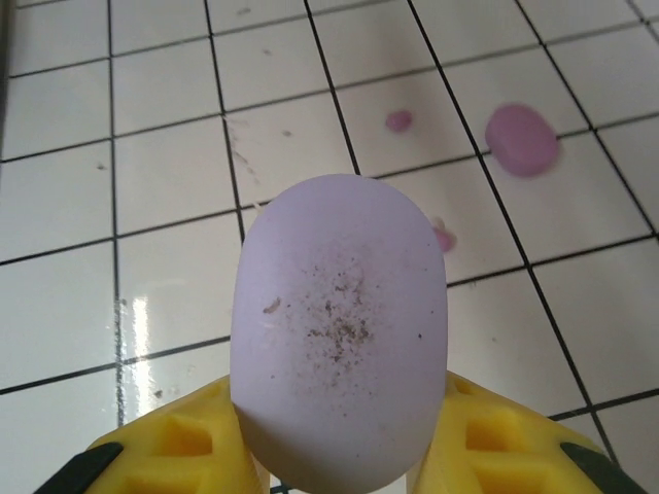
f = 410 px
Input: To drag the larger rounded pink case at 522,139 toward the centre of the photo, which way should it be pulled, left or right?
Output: left
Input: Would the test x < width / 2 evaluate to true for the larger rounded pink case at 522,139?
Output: no
